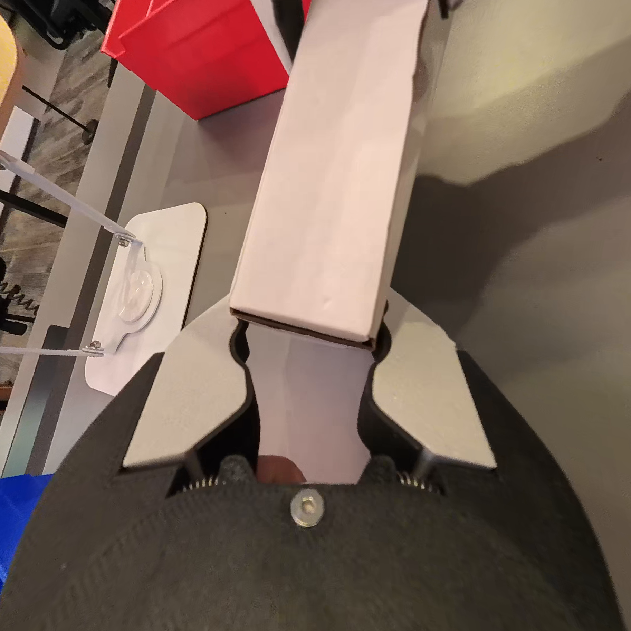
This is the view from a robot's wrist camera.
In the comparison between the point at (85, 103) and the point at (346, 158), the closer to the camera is the point at (346, 158).
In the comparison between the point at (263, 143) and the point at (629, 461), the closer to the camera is the point at (629, 461).
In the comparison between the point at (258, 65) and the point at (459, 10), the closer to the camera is the point at (459, 10).
